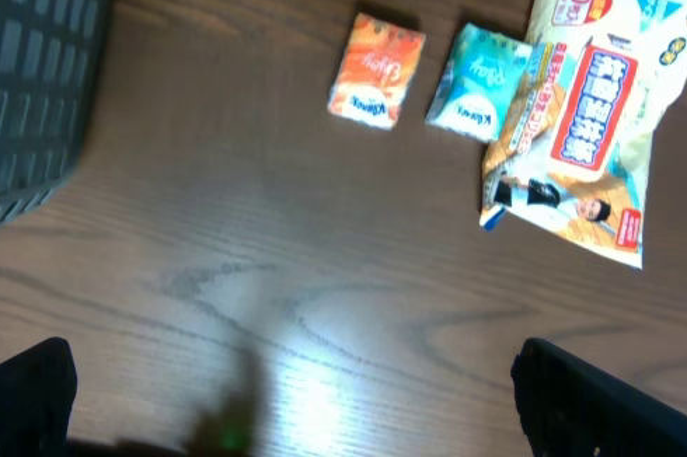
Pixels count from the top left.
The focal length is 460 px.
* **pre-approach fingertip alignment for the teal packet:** 6in to the right; 1in up
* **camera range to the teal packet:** 13in
